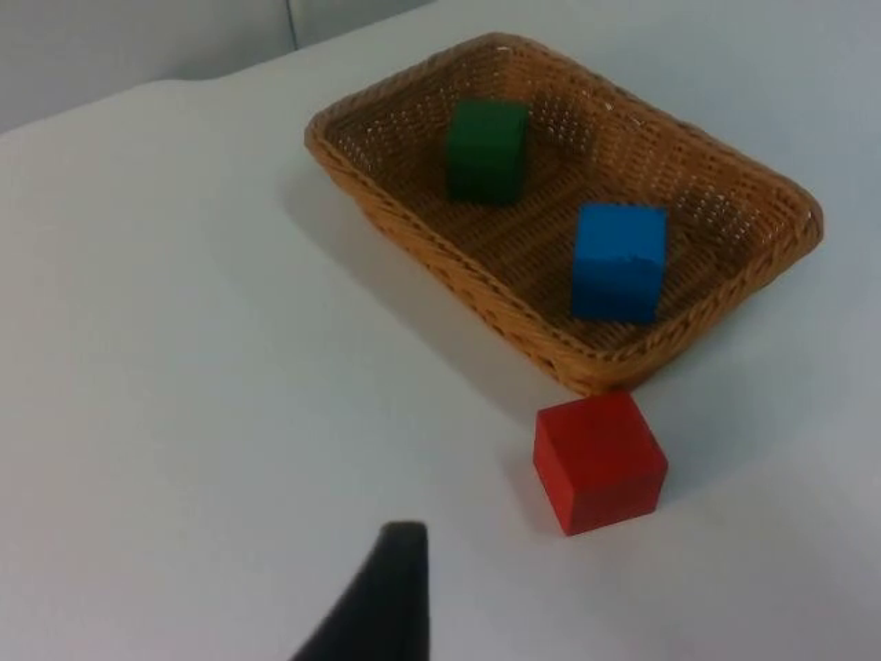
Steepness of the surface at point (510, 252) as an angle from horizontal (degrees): 0 degrees
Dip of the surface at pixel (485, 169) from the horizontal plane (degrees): 86 degrees
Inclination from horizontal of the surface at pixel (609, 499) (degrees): 87 degrees
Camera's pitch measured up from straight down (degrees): 42 degrees
